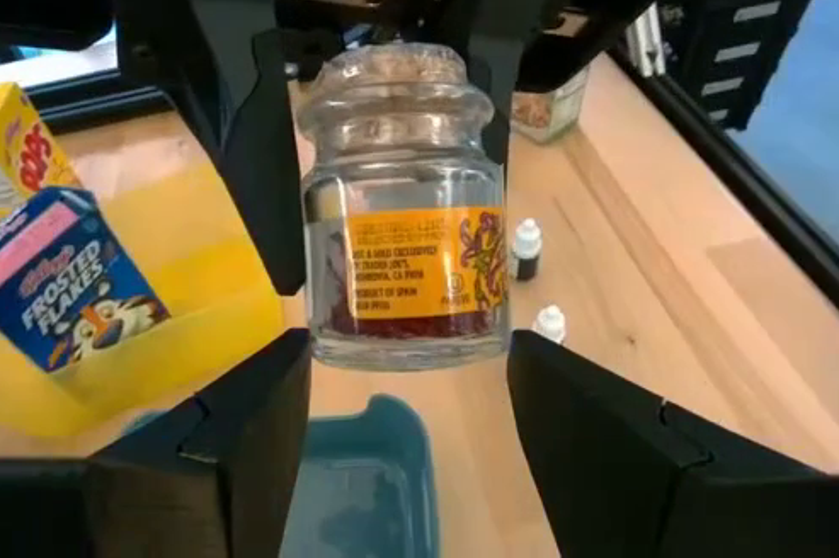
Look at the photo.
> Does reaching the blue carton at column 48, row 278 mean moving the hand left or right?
My answer: left.
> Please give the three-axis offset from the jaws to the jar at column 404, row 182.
0.2 cm to the left, 3.5 cm up and 0.5 cm back to get there.
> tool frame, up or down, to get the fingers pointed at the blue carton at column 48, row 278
In the gripper's own frame, pointing straight at the blue carton at column 48, row 278 requires the gripper to move down.
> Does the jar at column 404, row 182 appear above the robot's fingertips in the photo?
Yes.
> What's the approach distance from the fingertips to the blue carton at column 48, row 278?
15.9 cm more.
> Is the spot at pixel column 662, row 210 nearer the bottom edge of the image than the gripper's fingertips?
No.
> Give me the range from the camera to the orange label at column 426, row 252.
Maybe 9.2 cm.
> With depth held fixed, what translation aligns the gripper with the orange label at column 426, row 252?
About 0.1 cm to the right and 2.5 cm up.
